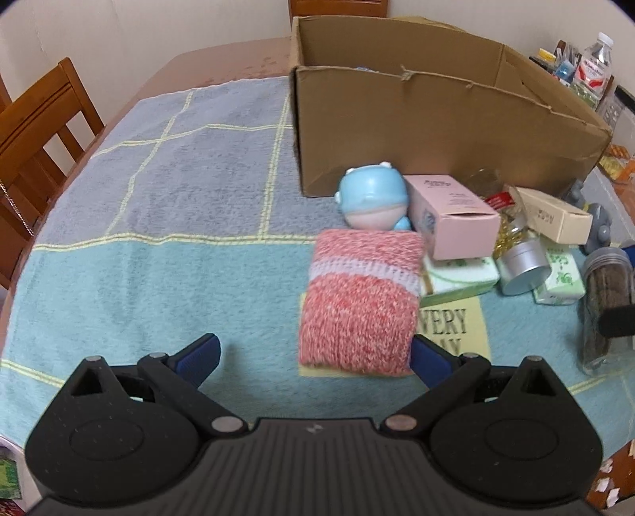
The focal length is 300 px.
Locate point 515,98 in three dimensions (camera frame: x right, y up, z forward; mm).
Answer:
(129, 109, 134)

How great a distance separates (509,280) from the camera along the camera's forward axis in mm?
157

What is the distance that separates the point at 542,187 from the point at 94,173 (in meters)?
0.48

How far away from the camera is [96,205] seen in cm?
23.4

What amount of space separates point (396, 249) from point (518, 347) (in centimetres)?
11.2

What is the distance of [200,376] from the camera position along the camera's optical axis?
0.12 m

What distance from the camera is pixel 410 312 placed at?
0.14 meters

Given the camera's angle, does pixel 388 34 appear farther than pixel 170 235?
Yes

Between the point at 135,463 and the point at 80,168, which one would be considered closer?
the point at 135,463

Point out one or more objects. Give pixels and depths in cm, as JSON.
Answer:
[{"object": "yellow card", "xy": [456, 329], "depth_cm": 16.7}, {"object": "cream box", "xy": [556, 216], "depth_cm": 15.0}, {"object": "pink knitted sock roll", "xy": [361, 301], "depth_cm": 14.1}, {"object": "pink box", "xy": [453, 214], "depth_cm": 14.1}, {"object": "blue toy", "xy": [371, 198], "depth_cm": 17.3}, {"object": "silver tin", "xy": [521, 268], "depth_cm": 15.1}]

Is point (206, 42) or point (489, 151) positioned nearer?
point (489, 151)

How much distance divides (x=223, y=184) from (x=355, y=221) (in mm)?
123

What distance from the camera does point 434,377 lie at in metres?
0.11

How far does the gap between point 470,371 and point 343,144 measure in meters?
0.15

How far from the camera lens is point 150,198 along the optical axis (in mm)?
233

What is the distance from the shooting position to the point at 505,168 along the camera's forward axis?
0.626ft

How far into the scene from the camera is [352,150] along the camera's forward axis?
0.19 metres

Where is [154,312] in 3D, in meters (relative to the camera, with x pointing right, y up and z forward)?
(-0.106, -0.030, 0.175)
